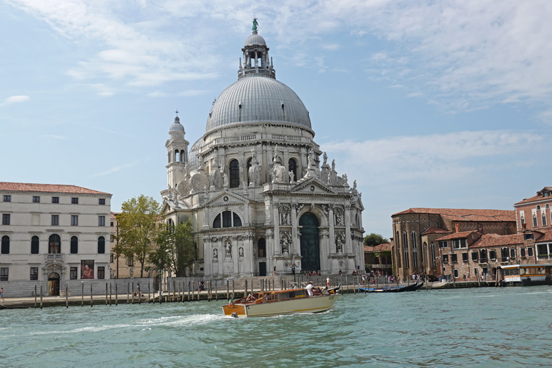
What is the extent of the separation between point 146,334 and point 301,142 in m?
40.1

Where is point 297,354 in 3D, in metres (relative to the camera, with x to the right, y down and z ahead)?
(0.60, 4.78, 17.56)

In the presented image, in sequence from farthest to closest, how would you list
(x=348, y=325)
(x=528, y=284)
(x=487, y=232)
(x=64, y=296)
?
(x=487, y=232)
(x=528, y=284)
(x=64, y=296)
(x=348, y=325)

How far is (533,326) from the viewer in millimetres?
21703

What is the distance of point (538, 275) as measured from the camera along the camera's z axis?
52.7 metres

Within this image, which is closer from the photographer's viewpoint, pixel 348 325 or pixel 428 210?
pixel 348 325

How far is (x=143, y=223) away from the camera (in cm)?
5091

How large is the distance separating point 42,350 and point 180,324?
661cm

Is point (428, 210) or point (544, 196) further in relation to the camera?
point (428, 210)

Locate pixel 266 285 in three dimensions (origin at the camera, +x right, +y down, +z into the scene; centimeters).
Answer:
(-68, 726, 4478)

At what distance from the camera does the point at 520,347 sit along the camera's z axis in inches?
683

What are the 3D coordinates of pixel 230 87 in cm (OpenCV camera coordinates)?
(-469, -989, 6431)

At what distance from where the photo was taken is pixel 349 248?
55.4 meters

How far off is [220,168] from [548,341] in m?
43.4

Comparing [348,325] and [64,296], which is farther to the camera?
[64,296]

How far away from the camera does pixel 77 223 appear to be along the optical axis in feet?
150

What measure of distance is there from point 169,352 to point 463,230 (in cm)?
5494

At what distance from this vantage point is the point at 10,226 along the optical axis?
4356 cm

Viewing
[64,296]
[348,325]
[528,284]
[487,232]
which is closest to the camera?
[348,325]

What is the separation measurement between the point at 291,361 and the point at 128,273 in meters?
51.5

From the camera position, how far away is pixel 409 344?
61.8 ft

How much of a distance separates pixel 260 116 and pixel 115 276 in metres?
21.6

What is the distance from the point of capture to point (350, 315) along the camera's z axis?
27750mm
